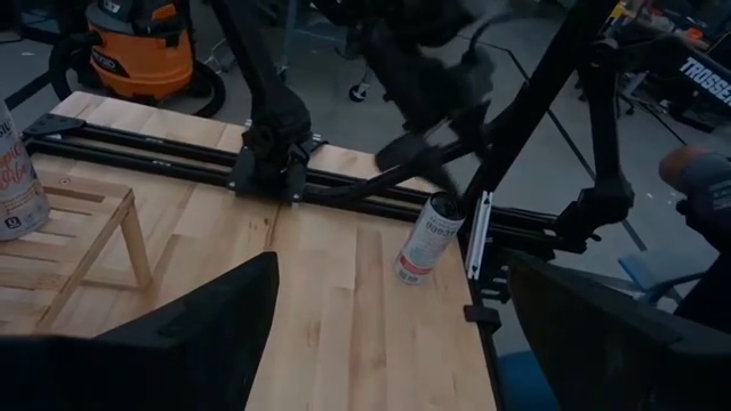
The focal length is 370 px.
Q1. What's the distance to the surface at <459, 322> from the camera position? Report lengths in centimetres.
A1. 57 centimetres.

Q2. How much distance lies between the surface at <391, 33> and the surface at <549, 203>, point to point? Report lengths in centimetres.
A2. 249 centimetres.

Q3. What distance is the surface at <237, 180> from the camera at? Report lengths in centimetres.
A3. 62 centimetres.

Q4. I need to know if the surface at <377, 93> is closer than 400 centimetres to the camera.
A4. Yep.

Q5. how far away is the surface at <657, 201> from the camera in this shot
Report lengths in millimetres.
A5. 2999 millimetres.

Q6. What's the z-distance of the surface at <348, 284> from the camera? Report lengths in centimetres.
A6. 56 centimetres.

